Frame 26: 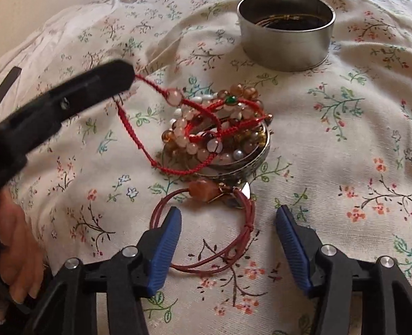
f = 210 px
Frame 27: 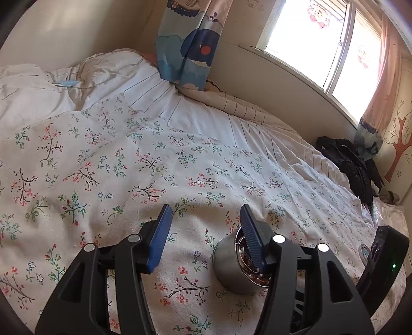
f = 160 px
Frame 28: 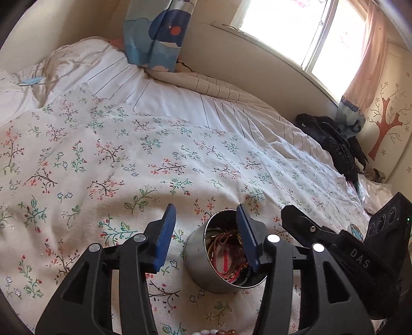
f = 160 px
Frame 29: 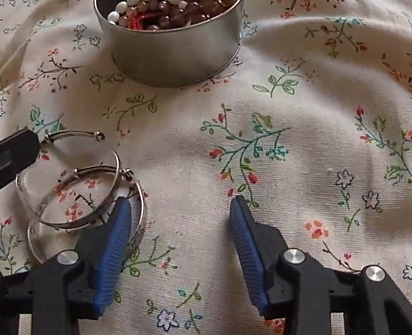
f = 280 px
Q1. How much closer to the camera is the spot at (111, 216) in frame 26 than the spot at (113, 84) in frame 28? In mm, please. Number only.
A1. 287

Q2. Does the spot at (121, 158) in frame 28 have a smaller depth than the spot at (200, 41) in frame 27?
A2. Yes.

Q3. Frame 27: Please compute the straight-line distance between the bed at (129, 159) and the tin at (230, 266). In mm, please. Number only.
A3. 242

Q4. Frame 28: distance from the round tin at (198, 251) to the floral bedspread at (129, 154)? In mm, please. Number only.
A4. 196

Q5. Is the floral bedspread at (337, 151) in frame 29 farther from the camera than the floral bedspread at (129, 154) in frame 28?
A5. No.

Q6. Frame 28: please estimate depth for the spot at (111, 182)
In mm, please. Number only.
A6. 184

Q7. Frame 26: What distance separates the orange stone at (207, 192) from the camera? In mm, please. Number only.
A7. 133

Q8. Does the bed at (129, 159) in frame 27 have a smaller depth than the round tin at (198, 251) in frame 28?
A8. No.

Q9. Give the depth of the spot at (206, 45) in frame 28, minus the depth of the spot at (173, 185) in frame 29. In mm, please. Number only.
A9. 604

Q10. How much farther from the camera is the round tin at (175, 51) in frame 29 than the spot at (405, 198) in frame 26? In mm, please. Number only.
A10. 60

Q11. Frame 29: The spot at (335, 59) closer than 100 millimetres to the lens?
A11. No.

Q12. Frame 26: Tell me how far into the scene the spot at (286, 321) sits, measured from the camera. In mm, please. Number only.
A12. 75

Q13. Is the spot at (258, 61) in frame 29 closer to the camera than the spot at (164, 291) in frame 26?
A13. No.

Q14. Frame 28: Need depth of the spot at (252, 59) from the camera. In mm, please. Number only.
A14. 791

